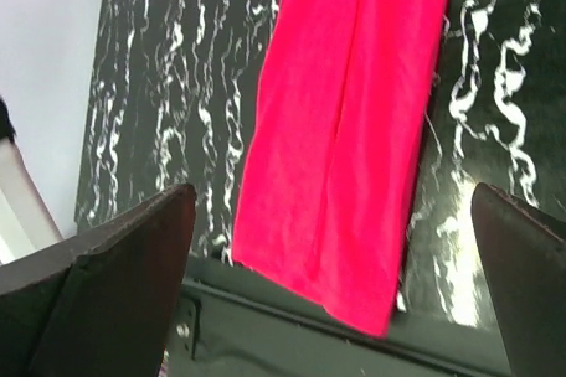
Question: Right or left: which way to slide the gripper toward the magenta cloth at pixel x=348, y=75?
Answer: right

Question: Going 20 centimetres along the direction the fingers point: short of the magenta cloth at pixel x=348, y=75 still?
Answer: yes

